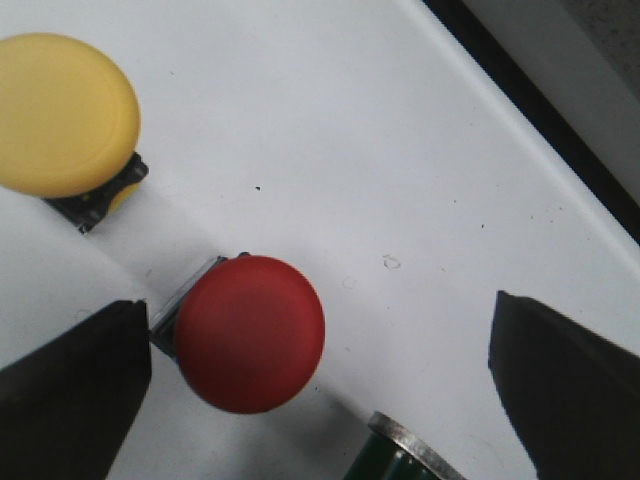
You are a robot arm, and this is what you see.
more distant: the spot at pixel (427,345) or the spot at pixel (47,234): spot at pixel (427,345)
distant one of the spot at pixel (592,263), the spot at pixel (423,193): spot at pixel (592,263)
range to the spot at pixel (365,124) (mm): 232
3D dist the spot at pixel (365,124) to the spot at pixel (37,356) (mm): 182
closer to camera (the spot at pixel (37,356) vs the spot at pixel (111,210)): spot at pixel (37,356)
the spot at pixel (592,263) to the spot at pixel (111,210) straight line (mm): 250
